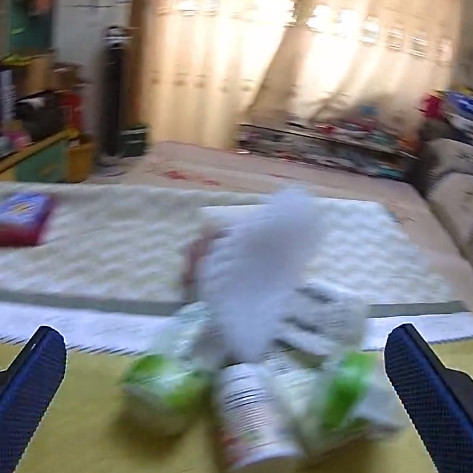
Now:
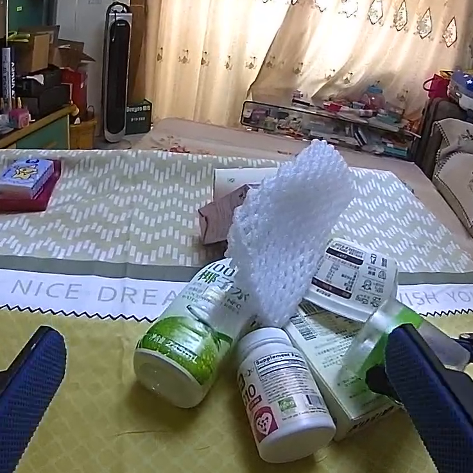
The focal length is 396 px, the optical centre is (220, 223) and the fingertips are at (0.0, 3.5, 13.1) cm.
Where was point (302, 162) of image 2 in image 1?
[273, 208]
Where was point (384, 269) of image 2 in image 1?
[354, 306]
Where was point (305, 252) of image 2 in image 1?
[278, 292]
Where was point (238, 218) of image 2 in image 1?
[212, 264]
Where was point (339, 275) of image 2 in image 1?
[309, 313]
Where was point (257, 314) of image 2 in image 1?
[232, 351]
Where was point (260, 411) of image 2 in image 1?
[234, 440]
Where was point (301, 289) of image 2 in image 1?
[274, 327]
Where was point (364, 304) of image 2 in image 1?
[333, 340]
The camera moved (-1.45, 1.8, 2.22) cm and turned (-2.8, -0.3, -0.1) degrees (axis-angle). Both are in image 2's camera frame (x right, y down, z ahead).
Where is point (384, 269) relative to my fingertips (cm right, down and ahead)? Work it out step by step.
Match in image 1: (354, 306)
Lens distortion: too large to triangulate
Estimated depth ≈ 28.1 cm
Right of the camera ≈ 12.5 cm
Down from the camera ≈ 3.4 cm
Offset = (right, down, depth) − fingertips = (12.5, 3.4, 28.1) − (0.0, 3.5, 13.1) = (12.5, -0.1, 15.0) cm
Between the fingers? no
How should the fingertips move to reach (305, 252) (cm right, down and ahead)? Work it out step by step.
Match in image 1: (278, 292)
Lens distortion: small
Corrected for the turn = (278, 292) rotated by (2.8, 0.3, 0.1) degrees = (280, 272)
Parallax in x = 280 − 305 = -25 px
Pixels from centre = 280 − 220 = 60 px
Depth = (focal length × move right − pixels from centre × move ahead) / parallax = (396 × (-1.45) − 60 × 2.22) / (-25) = (-574.2 − 133.2) / (-25) = -707.4 / (-25) = 28.3 cm
Right of the camera = (x − centre x) × depth / focal length = (305 − 220) × 28.3 / 396 = 6.1 cm
Down from the camera = (y − centre y) × depth / focal length = (252 − 223) × 28.3 / 396 = 2.1 cm
Offset = (right, down, depth) − fingertips = (6.1, 2.1, 28.3) − (0.0, 3.5, 13.1) = (6.1, -1.4, 15.2) cm
Between the fingers? no
